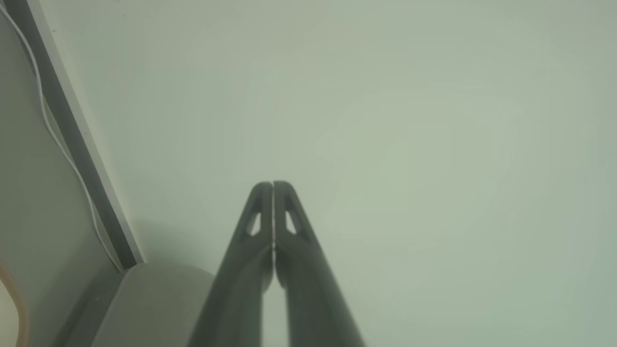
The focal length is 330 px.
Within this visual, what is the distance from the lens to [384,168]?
75.8 cm

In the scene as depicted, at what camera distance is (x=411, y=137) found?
71.8 centimetres

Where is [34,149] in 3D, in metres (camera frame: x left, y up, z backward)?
(0.548, 0.048, -0.601)

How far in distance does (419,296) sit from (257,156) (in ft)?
2.117

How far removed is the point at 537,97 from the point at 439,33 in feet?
0.814

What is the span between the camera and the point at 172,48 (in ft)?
1.980

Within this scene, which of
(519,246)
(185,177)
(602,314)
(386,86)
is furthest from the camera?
(602,314)

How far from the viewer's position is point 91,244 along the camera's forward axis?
772 millimetres

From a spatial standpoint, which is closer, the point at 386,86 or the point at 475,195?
the point at 386,86

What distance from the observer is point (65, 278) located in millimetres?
676

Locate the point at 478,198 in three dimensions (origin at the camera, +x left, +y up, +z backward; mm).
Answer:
(-399, -58, -803)

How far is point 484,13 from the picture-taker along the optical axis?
0.592 m

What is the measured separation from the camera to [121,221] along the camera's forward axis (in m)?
0.823

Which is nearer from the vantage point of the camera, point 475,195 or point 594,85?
point 594,85

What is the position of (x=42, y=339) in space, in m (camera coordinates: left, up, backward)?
(0.529, -0.334, -0.599)

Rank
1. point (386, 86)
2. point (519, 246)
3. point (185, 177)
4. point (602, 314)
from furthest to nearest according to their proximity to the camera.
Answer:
point (602, 314) → point (519, 246) → point (185, 177) → point (386, 86)

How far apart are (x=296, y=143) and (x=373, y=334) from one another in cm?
74.0

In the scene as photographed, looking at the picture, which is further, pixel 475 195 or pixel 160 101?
pixel 475 195

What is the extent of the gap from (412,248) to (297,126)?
46.0 centimetres

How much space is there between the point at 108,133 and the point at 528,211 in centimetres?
100.0

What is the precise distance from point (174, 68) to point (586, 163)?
2.967 ft

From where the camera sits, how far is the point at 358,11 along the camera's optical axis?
583 millimetres

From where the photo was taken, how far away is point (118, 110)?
667mm
